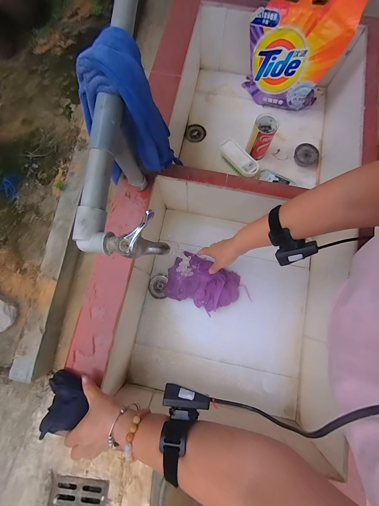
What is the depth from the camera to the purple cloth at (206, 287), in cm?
60.6
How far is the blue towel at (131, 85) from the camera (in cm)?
40.3
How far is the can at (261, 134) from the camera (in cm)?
66.6
